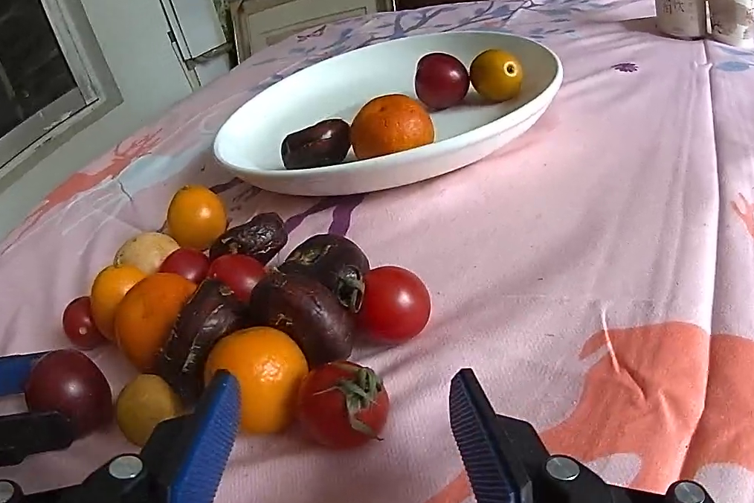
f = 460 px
Operator: From where the camera sits, is the red tomato @ (341, 399) closer or farther than the bare white plate @ (329, 90)?
Robot: closer
Operator: Looking at the gripper camera image, is the red tomato @ (341, 399) wider than 1.9 inches? Return a boolean.
Robot: false
Operator: Which way does the bare white plate @ (329, 90) have to go in the picture to reach the red tomato @ (341, 399)? Up or down?
Robot: down
